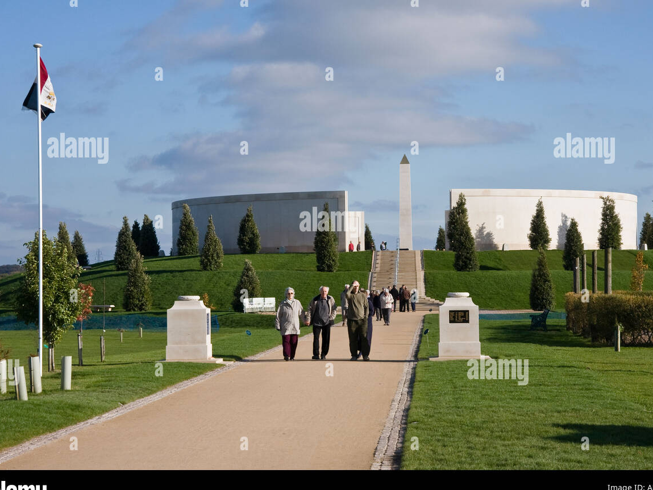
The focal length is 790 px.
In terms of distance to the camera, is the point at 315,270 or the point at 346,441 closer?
the point at 346,441

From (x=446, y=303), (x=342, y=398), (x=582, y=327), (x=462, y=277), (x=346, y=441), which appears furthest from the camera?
(x=462, y=277)

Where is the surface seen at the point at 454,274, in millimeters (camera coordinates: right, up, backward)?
(10013, -2338, -62099)

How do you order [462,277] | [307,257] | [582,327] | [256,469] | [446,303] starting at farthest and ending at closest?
[307,257] → [462,277] → [582,327] → [446,303] → [256,469]

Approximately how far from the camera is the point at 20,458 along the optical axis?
8.72m

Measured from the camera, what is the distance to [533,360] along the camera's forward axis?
18324 mm

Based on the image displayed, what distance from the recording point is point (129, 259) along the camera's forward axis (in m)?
70.4

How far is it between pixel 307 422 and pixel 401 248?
2253 inches

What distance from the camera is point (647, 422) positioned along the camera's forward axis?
10.3 metres

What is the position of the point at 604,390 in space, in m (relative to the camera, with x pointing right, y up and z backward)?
(4.72, -2.46, -13.43)

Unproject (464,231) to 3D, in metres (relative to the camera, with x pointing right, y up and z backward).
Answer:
(11.59, 1.12, -66.58)

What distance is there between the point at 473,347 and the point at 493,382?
4.33 m

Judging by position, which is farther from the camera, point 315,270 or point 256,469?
point 315,270

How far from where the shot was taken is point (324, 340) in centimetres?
1932

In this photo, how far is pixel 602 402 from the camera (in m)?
12.0

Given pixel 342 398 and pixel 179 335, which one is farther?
pixel 179 335

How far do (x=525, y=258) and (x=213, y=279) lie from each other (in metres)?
28.9

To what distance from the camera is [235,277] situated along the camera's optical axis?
62.8 meters

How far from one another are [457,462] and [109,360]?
1545cm

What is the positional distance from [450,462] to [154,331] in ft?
115

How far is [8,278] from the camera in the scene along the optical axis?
243 ft

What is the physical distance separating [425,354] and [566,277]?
4264cm
